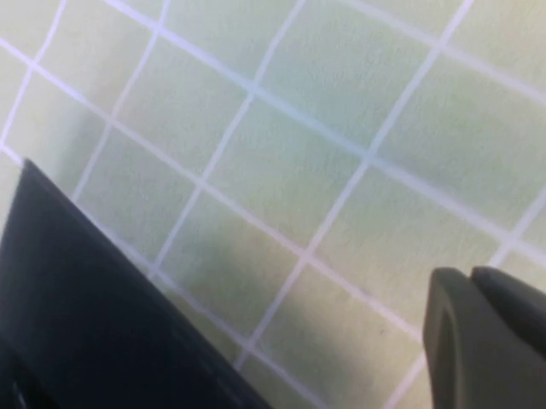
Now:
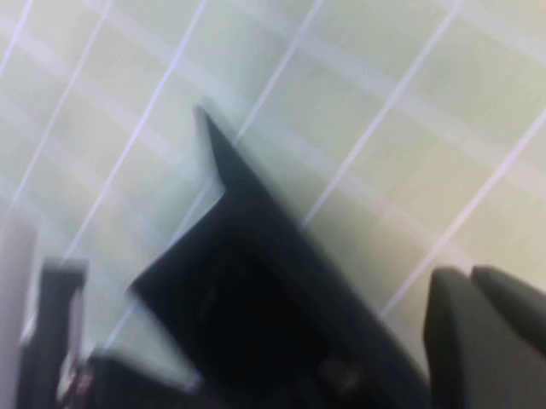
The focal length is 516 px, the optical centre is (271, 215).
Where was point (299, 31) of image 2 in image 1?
[105, 126]
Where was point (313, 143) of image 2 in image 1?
[126, 241]
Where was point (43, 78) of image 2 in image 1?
out of view
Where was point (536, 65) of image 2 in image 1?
[322, 159]
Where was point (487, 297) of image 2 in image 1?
on the gripper
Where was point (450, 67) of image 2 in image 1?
[244, 162]
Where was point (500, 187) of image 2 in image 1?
[299, 286]
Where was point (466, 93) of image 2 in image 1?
[261, 188]
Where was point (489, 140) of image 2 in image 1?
[285, 237]
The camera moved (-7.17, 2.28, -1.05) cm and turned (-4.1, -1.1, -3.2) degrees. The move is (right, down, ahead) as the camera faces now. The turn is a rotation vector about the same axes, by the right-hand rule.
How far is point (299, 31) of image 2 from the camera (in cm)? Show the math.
Match in image 1: (105, 126)
Lens distortion: small
Without the rotation = (105, 126) rotated by (4.1, 1.1, 3.2) degrees = (120, 79)
Shift in x = 120 - 299 = -179 px
Pixels from centre = 120 - 271 = -151 px
Depth = (focal length · move right - pixels from centre · move ahead) / shift = (516 · (-7.17) - (-151) · (-1.05)) / (-179) = (-3699.72 - 158.55) / (-179) = -3858.27 / (-179) = 21.6 cm
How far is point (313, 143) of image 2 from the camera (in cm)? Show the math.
Match in image 1: (126, 241)
Lens distortion: small
Without the rotation = (126, 241) rotated by (4.1, 1.1, 3.2) degrees = (137, 196)
Shift in x = 137 - 313 = -176 px
Pixels from centre = 137 - 271 = -134 px
Depth = (focal length · move right - pixels from centre · move ahead) / shift = (516 · (-7.17) - (-134) · (-1.05)) / (-176) = (-3699.72 - 140.7) / (-176) = -3840.42 / (-176) = 21.8 cm
